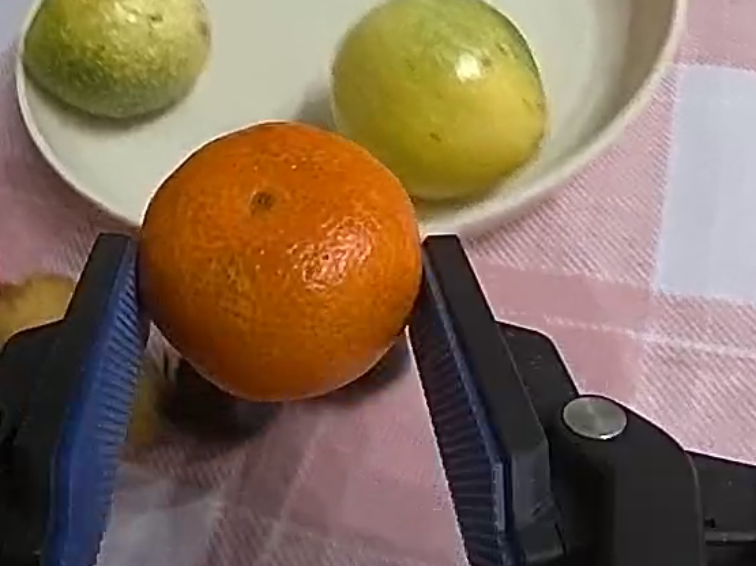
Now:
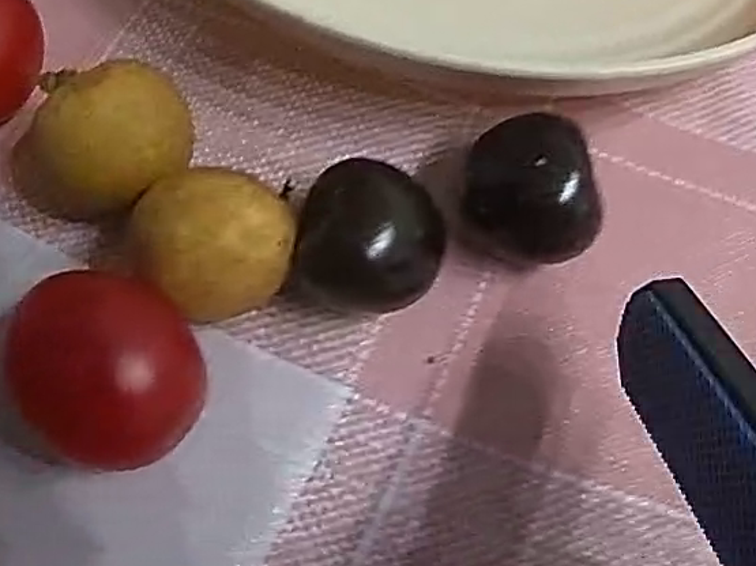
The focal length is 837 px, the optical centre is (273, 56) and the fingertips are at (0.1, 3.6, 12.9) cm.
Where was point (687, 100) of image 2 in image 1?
[514, 238]
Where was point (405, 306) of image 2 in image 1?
[259, 436]
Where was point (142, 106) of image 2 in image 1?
[47, 307]
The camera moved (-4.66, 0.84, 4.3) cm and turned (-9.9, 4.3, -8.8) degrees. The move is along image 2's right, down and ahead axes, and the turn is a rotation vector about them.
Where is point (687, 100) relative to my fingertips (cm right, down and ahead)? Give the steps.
Same point in image 1: (514, 238)
Lens distortion: too large to triangulate
Depth by eye ~ 15.7 cm
Right of the camera ~ 8.5 cm
Down from the camera ~ 0.9 cm
From the fingertips = (right, down, depth) - fingertips = (8.5, 0.9, 15.7) - (0.1, 3.6, 12.9) = (8.4, -2.7, 2.8) cm
Between the fingers? no
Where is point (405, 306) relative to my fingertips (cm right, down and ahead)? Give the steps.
Same point in image 1: (259, 436)
Lens distortion: large, but it has little effect on this depth
Corrected for the turn = (259, 436) rotated by (9.9, -4.3, 8.8) degrees = (154, 264)
Parallax in x = 154 - 405 = -251 px
Pixels from centre = 154 - 273 = -119 px
Depth = (focal length * move right - pixels from centre * move ahead) / parallax = (837 * (-4.66) - (-119) * 4.3) / (-251) = (-3900.42 - (-511.7)) / (-251) = -3388.72 / (-251) = 13.5 cm
Right of the camera ~ 2.2 cm
Down from the camera ~ 4.2 cm
From the fingertips = (right, down, depth) - fingertips = (2.2, 4.2, 13.5) - (0.1, 3.6, 12.9) = (2.1, 0.6, 0.6) cm
Between the fingers? maybe
